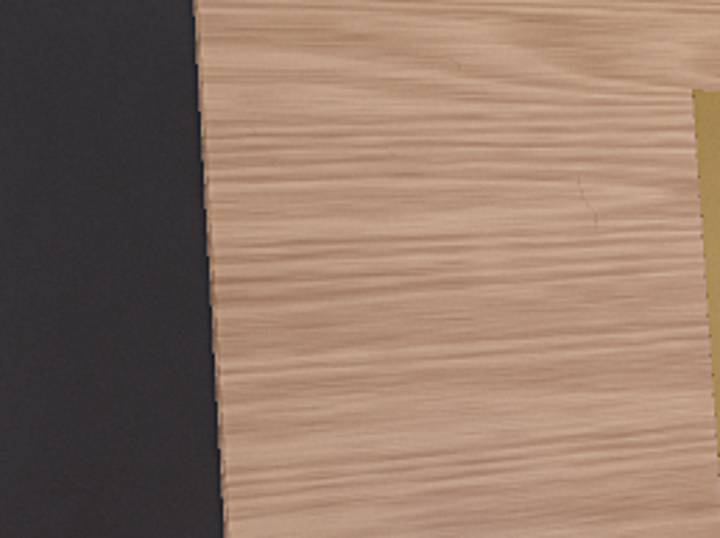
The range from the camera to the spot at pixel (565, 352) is 13.4in.
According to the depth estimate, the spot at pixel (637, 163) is 14.5in from the camera.
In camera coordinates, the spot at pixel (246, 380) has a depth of 13.1in.
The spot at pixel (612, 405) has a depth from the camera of 13.2in.
